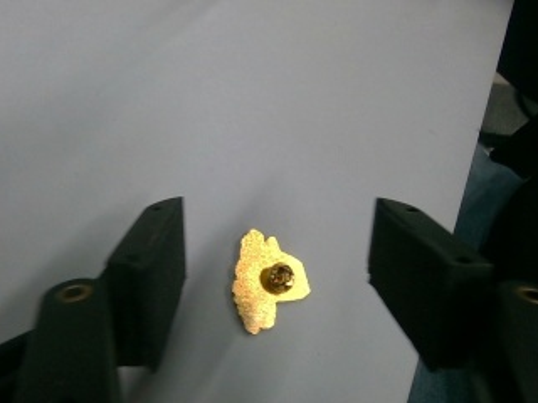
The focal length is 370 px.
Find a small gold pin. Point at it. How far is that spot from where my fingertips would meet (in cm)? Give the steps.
Where the fingertips would meet: pixel (280, 222), depth ≈ 11.2 cm
Small gold pin: pixel (273, 279), depth ≈ 13.9 cm
Forward = object depth − fingertip depth = 13.9 − 11.2 = 2.7 cm
Right of the fingertips ≈ 0.0 cm
Down from the fingertips ≈ 2.4 cm
Straight-line distance = √(forward² + right² + down²) = √(2.7² + 0.0² + 2.4²) = 3.6 cm
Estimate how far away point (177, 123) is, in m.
0.154
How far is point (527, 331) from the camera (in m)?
0.056
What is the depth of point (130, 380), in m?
0.111
